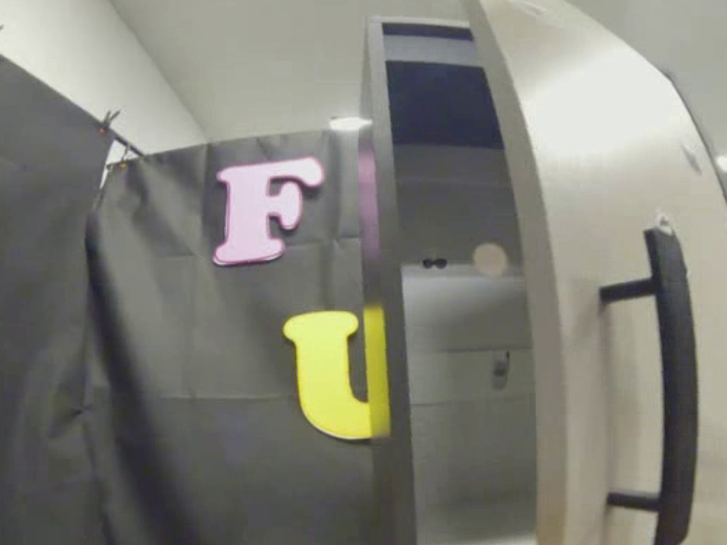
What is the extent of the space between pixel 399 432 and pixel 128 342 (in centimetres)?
85.2

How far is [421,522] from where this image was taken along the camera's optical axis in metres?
0.476

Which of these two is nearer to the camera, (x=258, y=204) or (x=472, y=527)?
(x=472, y=527)

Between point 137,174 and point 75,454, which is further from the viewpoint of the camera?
point 137,174

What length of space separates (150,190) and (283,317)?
0.577 metres

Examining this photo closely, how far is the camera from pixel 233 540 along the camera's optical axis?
761 millimetres

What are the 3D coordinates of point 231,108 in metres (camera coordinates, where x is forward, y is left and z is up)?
(2.600, 0.827, 1.235)

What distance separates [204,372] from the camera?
921 mm

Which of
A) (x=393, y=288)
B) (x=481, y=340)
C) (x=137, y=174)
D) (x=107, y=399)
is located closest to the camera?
(x=393, y=288)

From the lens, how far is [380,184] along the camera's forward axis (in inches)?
13.74

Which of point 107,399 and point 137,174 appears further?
point 137,174

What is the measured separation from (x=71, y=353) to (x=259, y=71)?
204.8 centimetres

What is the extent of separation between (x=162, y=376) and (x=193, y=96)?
2238 mm

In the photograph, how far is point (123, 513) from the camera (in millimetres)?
760

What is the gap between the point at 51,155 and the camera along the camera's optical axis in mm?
934

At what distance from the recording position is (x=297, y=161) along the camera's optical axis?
1.161 m

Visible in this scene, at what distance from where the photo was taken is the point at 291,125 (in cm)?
281.2

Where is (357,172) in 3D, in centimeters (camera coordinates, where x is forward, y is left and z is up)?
(112.7, 1.6, 29.9)

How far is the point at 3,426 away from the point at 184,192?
795 millimetres

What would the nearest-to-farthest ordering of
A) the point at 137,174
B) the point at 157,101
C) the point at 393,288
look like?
the point at 393,288
the point at 137,174
the point at 157,101

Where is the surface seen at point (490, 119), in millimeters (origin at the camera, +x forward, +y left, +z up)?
(602, -180, 264)

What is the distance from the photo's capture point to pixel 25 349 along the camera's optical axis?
742 mm

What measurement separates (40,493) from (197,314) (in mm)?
588
